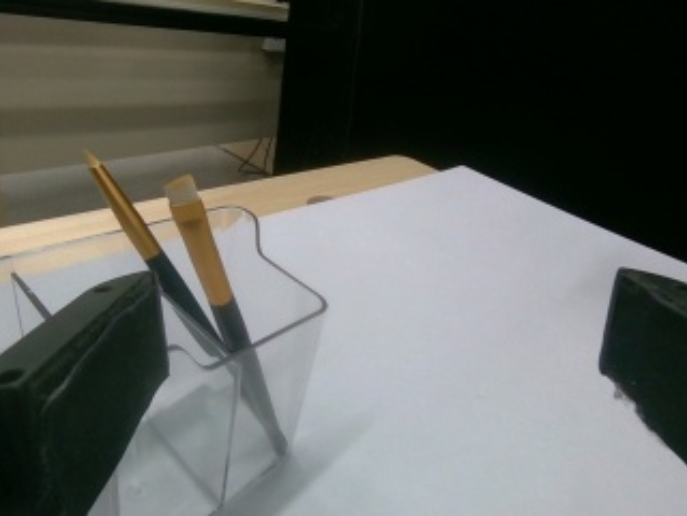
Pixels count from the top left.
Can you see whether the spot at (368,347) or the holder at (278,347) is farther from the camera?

The spot at (368,347) is deeper.

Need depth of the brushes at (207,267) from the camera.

Maybe 12.4 cm.

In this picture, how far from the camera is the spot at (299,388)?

Roughly 19.0 cm from the viewpoint.

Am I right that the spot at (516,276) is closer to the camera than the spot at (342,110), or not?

yes

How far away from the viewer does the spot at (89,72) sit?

Roughly 127.8 cm from the viewpoint.

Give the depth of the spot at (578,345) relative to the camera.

Around 34.2 cm.

